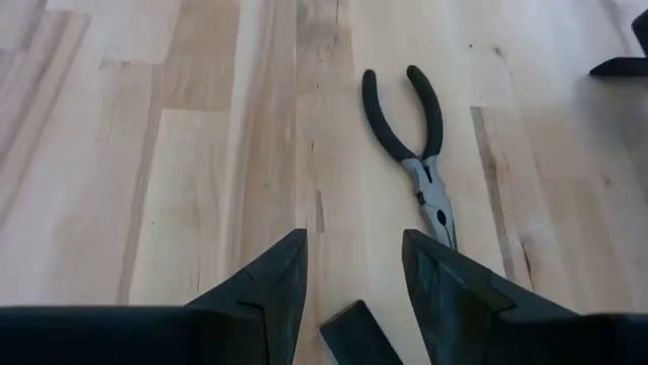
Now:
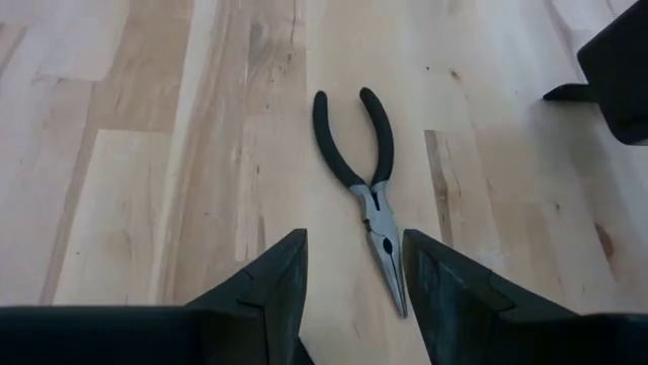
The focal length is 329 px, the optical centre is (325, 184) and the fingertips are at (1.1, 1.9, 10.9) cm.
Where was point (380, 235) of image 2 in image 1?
[433, 206]
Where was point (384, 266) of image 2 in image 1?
[438, 237]
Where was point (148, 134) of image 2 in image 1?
[208, 113]
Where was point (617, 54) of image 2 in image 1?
out of view
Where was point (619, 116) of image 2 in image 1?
out of view
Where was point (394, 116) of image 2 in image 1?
[441, 92]
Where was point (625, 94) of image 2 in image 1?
out of view
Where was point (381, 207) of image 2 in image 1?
[433, 180]
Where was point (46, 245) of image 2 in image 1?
[123, 217]
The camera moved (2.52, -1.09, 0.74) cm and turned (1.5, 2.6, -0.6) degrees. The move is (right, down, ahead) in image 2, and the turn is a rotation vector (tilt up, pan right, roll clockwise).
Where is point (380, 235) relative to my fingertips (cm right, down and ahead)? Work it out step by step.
Same point in image 1: (433, 206)
Lens distortion: small
Without the rotation = (433, 206) rotated by (-1.5, -2.6, 0.6) degrees = (417, 215)
Disparity in x = 417 − 380 = 37 px
Pixels from centre = 417 − 325 = 92 px
Depth = (focal length × move right − pixels from centre × move ahead) ÷ disparity = (329 × 2.52 − 92 × 0.74) ÷ 37 = (829.08 − 68.08) ÷ 37 = 761 ÷ 37 = 20.6 cm
Right of the camera = (x − centre x) × depth ÷ focal length = (380 − 325) × 20.6 ÷ 329 = 3.4 cm
Down from the camera = (y − centre y) × depth ÷ focal length = (235 − 184) × 20.6 ÷ 329 = 3.2 cm
From the fingertips = (right, down, depth) − fingertips = (3.4, 3.2, 20.6) − (1.1, 1.9, 10.9) = (2.3, 1.3, 9.7) cm
If I closed now, would that point be between the fingertips? no
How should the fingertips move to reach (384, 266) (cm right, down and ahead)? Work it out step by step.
Same point in image 1: (438, 237)
Lens distortion: small
Without the rotation = (438, 237) rotated by (-1.5, -2.6, 0.6) degrees = (421, 246)
Disparity in x = 421 − 384 = 37 px
Pixels from centre = 421 − 325 = 96 px
Depth = (focal length × move right − pixels from centre × move ahead) ÷ disparity = (329 × 2.52 − 96 × 0.74) ÷ 37 = (829.08 − 71.04) ÷ 37 = 758.04 ÷ 37 = 20.5 cm
Right of the camera = (x − centre x) × depth ÷ focal length = (384 − 325) × 20.5 ÷ 329 = 3.7 cm
Down from the camera = (y − centre y) × depth ÷ focal length = (266 − 184) × 20.5 ÷ 329 = 5.1 cm
From the fingertips = (right, down, depth) − fingertips = (3.7, 5.1, 20.5) − (1.1, 1.9, 10.9) = (2.6, 3.2, 9.6) cm
If I closed now, would that point be between the fingertips? no
